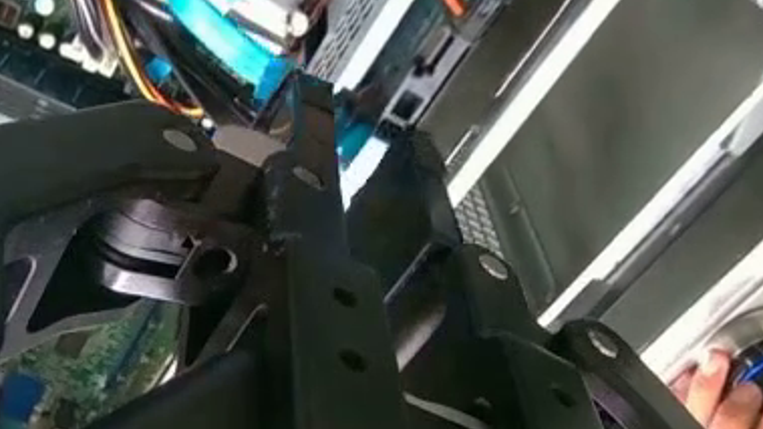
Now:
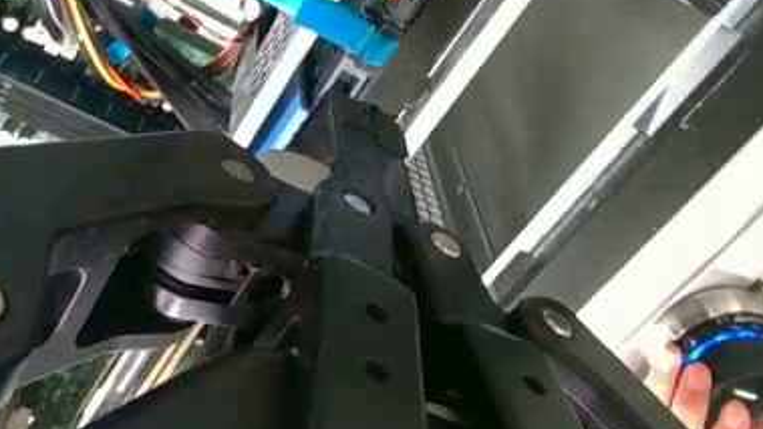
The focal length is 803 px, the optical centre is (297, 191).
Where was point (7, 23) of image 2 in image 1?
[44, 39]
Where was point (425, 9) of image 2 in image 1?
[497, 25]
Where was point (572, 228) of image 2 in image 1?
[652, 254]
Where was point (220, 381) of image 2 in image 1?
on the gripper
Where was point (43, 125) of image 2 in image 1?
hidden
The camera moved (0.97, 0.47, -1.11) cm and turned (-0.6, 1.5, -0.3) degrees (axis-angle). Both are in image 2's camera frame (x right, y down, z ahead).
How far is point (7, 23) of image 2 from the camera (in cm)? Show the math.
Match in image 1: (44, 39)
Lens distortion: small
With the camera's turn undone = (44, 39) rotated by (0.6, -1.5, 0.3) degrees = (21, 28)
Shift in x = 21 - 7 = 14 px
Pixels from centre = 21 - 297 = -276 px
Depth = (focal length · move right - pixels from centre · move ahead) / shift = (803 · 0.97 - (-276) · (-1.11)) / 14 = (778.91 - 306.36) / 14 = 472.55 / 14 = 33.8 cm
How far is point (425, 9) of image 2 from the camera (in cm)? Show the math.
Match in image 1: (497, 25)
Lens distortion: small
With the camera's turn undone = (497, 25) rotated by (0.6, -1.5, 0.3) degrees = (476, 18)
Shift in x = 476 - 425 = 51 px
Pixels from centre = 476 - 297 = 179 px
Depth = (focal length · move right - pixels from centre · move ahead) / shift = (803 · 0.97 - 179 · (-1.11)) / 51 = (778.91 - (-198.69)) / 51 = 977.6 / 51 = 19.2 cm
